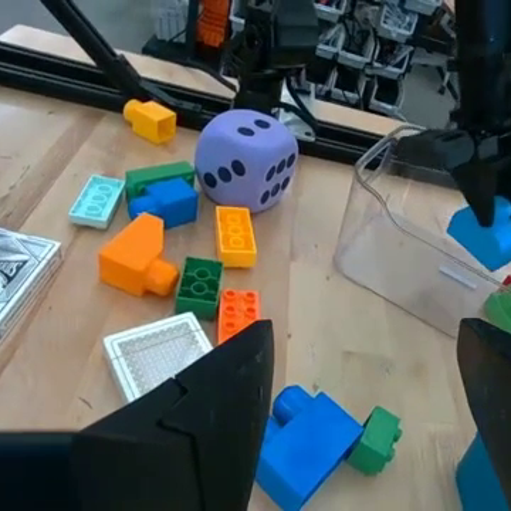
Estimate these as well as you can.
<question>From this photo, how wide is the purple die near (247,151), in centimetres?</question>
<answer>I'd put it at 10.0 cm.</answer>
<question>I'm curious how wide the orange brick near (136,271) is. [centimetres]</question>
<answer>4.9 cm, roughly.</answer>
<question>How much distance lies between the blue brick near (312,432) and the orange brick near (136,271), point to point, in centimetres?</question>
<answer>Looks like 17.9 cm.</answer>
